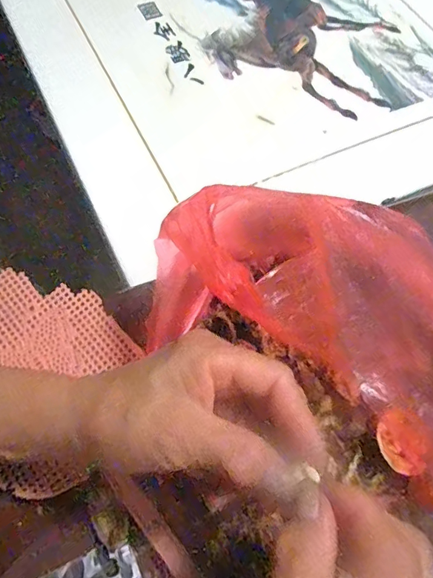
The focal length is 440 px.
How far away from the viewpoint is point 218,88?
1.804 feet

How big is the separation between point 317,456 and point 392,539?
41 millimetres

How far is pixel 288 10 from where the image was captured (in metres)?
0.618

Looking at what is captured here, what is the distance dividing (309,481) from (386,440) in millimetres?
107

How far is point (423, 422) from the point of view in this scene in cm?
30.0

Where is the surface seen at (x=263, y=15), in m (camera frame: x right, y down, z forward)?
(0.064, -0.387, 0.609)

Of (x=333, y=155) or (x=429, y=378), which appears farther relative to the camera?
(x=333, y=155)

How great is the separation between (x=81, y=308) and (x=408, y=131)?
1.471ft

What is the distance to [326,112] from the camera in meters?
0.546

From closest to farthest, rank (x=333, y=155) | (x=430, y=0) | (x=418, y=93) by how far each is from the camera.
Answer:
(x=333, y=155) < (x=418, y=93) < (x=430, y=0)

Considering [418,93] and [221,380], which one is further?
[418,93]

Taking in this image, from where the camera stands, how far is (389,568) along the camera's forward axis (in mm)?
170

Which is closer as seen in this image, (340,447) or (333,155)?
(340,447)

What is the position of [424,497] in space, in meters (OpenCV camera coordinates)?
(0.127, 0.128, 0.295)

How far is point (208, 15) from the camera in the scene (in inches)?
23.50

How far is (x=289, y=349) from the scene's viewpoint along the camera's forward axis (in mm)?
318

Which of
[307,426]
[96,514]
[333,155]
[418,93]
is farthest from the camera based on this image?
[418,93]

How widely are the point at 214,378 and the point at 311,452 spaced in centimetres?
5.4

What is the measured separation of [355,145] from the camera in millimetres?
533

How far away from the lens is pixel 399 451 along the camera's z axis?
0.292 m

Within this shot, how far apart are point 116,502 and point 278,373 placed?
15.3 cm

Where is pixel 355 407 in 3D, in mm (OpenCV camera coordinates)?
(86, 73, 292)

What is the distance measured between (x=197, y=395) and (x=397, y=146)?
45.6 cm
